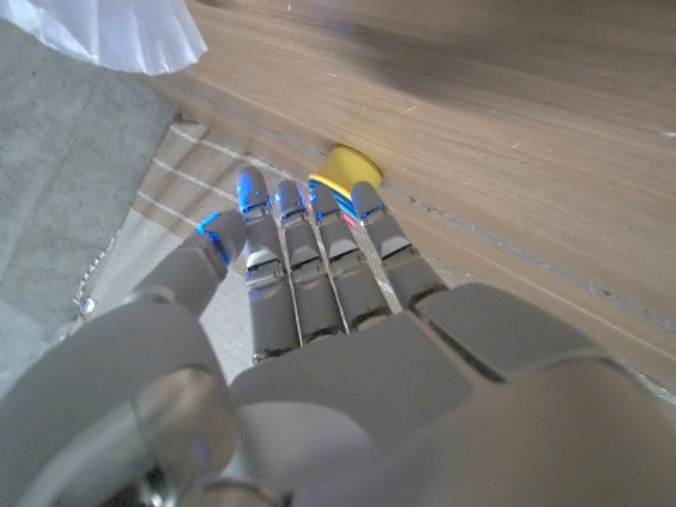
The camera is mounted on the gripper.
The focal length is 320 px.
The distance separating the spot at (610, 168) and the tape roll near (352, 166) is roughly 0.22 meters.
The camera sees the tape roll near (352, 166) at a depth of 0.35 meters.
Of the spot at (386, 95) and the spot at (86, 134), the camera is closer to the spot at (386, 95).
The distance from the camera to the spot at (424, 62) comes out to 0.17 meters.
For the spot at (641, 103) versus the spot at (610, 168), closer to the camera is the spot at (641, 103).
